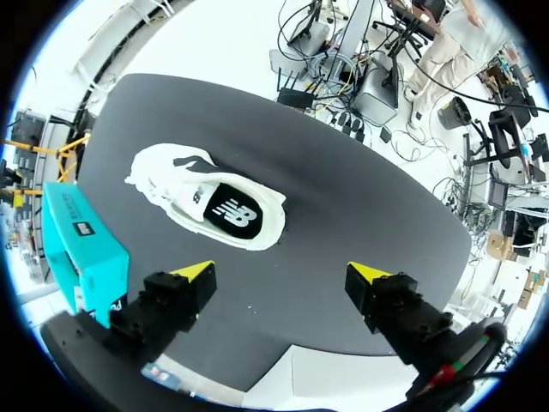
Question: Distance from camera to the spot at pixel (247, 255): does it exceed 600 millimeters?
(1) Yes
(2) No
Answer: (2)

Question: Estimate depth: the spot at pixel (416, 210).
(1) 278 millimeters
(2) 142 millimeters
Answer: (1)

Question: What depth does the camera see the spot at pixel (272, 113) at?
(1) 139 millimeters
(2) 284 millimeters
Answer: (2)

